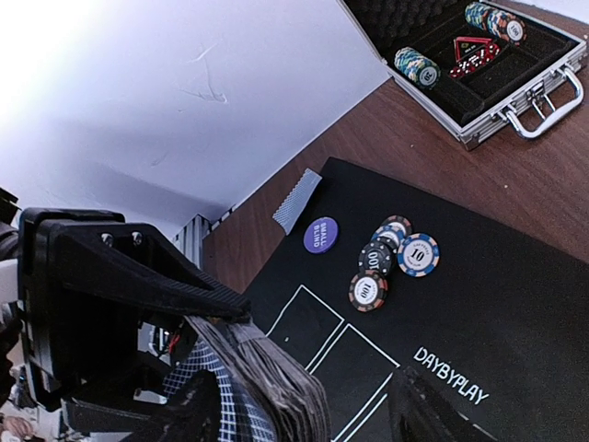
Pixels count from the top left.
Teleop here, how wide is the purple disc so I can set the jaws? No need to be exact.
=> Approximately 0.05 m
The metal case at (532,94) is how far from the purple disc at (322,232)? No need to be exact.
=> Approximately 0.28 m
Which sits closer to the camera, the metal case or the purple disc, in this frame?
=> The metal case
